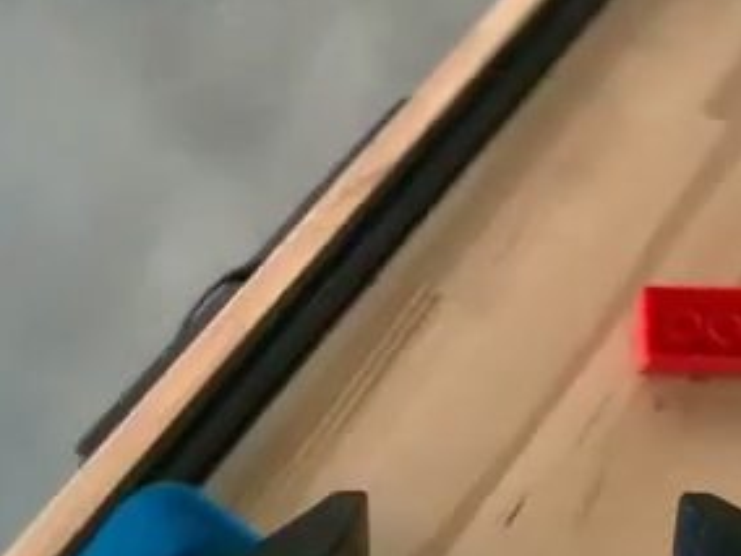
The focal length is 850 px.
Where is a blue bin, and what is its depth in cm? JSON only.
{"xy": [168, 539], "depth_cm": 30.4}
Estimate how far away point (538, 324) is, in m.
0.361
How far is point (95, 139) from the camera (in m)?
1.451
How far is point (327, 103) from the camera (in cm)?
146.3
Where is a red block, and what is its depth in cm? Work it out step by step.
Pixel: (718, 330)
Edge pixels: (725, 288), (725, 374)
Size in pixels = 374 - 288 = 86 px
Actual size ≈ 3.5 cm
Distance = focal length × actual size / size in pixels = 850 × 3.5 / 86 = 34.6 cm
